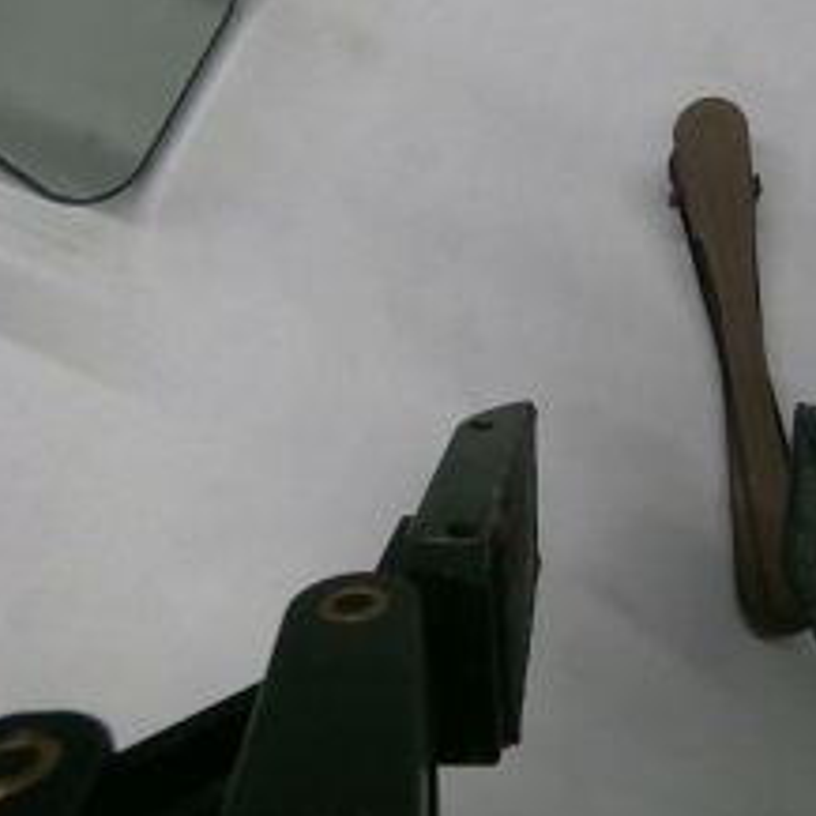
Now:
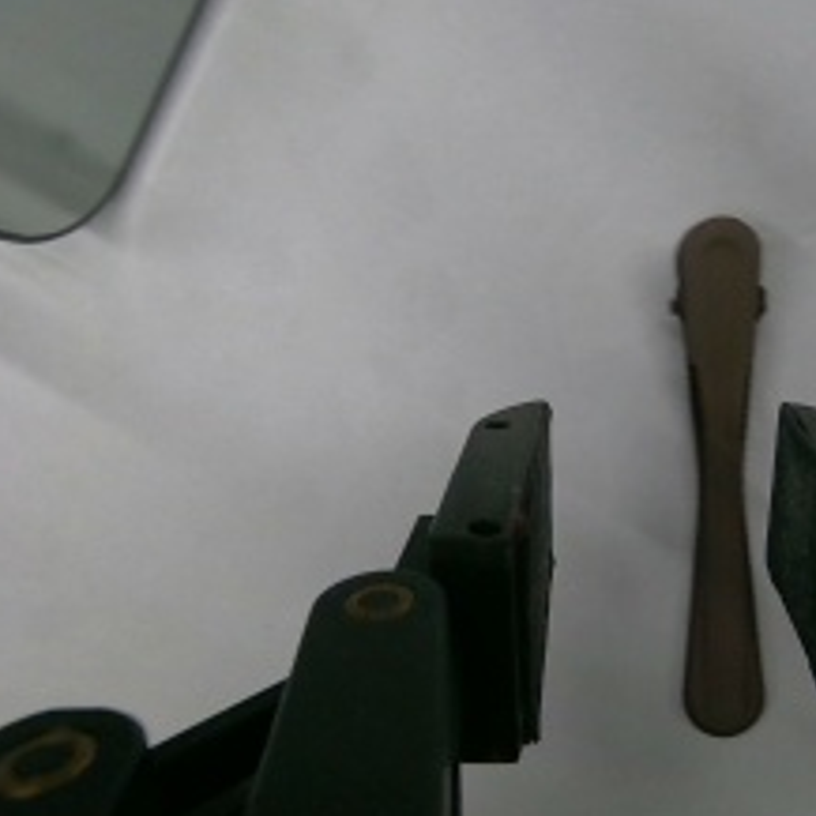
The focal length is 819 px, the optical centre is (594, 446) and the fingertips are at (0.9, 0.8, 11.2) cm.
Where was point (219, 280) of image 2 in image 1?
[234, 244]
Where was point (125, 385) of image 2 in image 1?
[136, 352]
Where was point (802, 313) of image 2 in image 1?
[796, 219]
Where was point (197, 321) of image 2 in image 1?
[210, 283]
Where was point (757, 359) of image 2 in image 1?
[760, 244]
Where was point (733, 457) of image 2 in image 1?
[751, 332]
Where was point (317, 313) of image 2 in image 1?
[328, 262]
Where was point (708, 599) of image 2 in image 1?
[747, 479]
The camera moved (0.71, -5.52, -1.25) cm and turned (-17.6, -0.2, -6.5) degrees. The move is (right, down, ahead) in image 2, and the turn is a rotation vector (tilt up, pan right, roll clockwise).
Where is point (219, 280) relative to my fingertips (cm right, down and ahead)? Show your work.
Same point in image 1: (234, 244)
Lens distortion: small
Without the rotation = (234, 244) rotated by (17.6, 0.2, 6.5) degrees = (229, -102)
Shift in y = -102 - 280 = -382 px
Pixels from centre = -102 - 446 = -548 px
Depth = (focal length * move down - pixels from centre * move ahead) / shift = (819 * (-5.52) - (-548) * (-1.25)) / (-382) = (-4520.88 - 685) / (-382) = -5205.88 / (-382) = 13.6 cm
Right of the camera = (x - centre x) * depth / focal length = (219 - 594) * 13.6 / 819 = -6.2 cm
Down from the camera = (y - centre y) * depth / focal length = (280 - 446) * 13.6 / 819 = -2.8 cm
From the fingertips = (right, down, depth) - fingertips = (-6.2, -2.8, 13.6) - (0.9, 0.8, 11.2) = (-7.1, -3.6, 2.4) cm
If I closed now, would that point be between the fingertips? no
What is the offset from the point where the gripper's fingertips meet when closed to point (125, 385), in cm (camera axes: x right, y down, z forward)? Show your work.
Same point in image 1: (136, 352)
Lens distortion: small
Without the rotation = (136, 352) rotated by (17.6, 0.2, 6.5) degrees = (124, 21)
Shift in y = 21 - 385 = -364 px
Pixels from centre = 21 - 446 = -425 px
Depth = (focal length * move down - pixels from centre * move ahead) / shift = (819 * (-5.52) - (-425) * (-1.25)) / (-364) = (-4520.88 - 531.25) / (-364) = -5052.13 / (-364) = 13.9 cm
Right of the camera = (x - centre x) * depth / focal length = (125 - 594) * 13.9 / 819 = -8.0 cm
Down from the camera = (y - centre y) * depth / focal length = (385 - 446) * 13.9 / 819 = -1.0 cm
From the fingertips = (right, down, depth) - fingertips = (-8.0, -1.0, 13.9) - (0.9, 0.8, 11.2) = (-8.9, -1.8, 2.7) cm
If I closed now, would that point be between the fingertips? no
